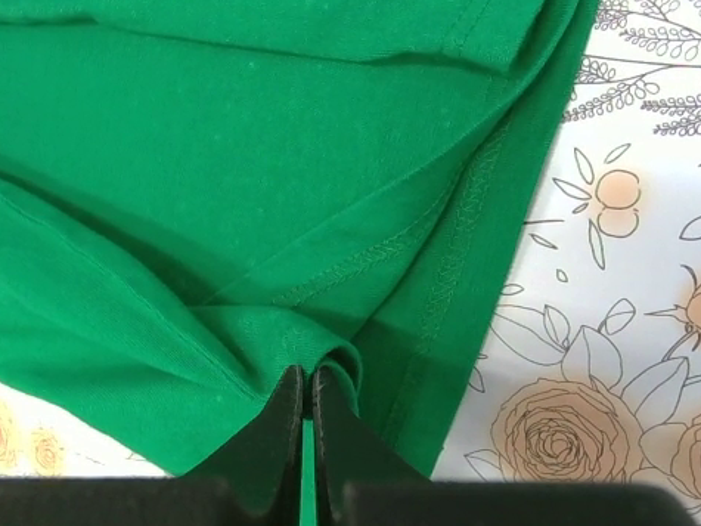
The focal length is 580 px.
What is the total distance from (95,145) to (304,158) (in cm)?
10.2

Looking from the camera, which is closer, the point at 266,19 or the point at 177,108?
the point at 266,19

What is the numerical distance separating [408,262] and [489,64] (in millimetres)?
57

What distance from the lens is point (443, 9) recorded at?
6.34 inches

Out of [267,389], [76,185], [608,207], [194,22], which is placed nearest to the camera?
[608,207]

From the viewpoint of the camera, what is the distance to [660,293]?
0.152 m

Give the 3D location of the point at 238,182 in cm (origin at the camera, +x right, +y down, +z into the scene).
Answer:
(-4.0, -2.8, 20.5)

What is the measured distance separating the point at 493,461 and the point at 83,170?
0.646 feet

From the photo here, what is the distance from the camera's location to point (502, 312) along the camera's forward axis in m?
0.170

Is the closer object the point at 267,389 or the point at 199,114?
the point at 267,389

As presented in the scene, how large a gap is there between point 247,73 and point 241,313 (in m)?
0.082

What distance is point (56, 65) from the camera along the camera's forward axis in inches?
9.60

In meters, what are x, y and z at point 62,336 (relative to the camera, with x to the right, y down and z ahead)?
(-0.121, 0.031, 0.234)

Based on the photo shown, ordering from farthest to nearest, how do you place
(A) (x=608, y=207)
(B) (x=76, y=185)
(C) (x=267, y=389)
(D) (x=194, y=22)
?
(B) (x=76, y=185) → (D) (x=194, y=22) → (C) (x=267, y=389) → (A) (x=608, y=207)

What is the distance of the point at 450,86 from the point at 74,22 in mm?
164

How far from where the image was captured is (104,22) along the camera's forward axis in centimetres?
22.5

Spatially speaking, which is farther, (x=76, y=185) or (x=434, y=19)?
(x=76, y=185)

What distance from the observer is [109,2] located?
0.220 meters

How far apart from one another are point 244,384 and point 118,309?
6.2cm

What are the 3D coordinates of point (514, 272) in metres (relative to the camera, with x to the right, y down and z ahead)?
(0.046, 0.003, 0.168)

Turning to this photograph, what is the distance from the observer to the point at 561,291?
0.163 meters

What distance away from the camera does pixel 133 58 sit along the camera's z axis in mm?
224

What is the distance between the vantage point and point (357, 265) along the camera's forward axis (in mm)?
180
